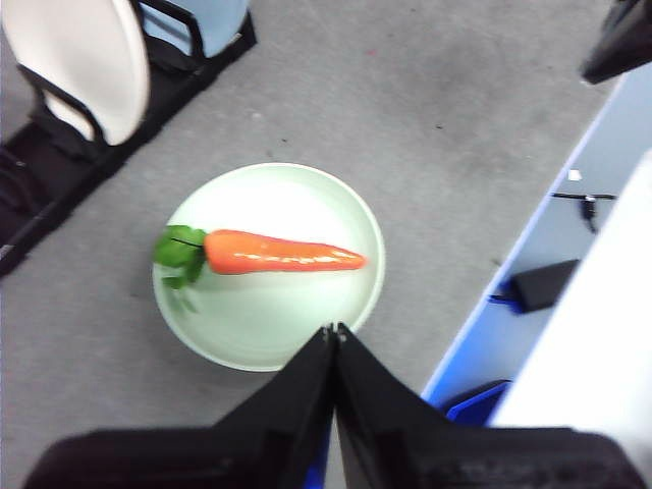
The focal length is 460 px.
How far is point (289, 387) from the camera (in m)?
0.092
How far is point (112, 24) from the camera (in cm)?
40.7
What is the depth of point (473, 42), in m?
0.536
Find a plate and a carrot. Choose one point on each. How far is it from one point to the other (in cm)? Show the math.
Plate: pixel (248, 321), depth ≈ 40.6 cm
Carrot: pixel (234, 252), depth ≈ 39.3 cm
Gap across the image ≈ 6.2 cm
Depth gap = 40.6 - 39.3 = 1.3 cm
Distance = √(gap across the image² + depth gap²) = √(6.2² + 1.3²) = 6.3 cm
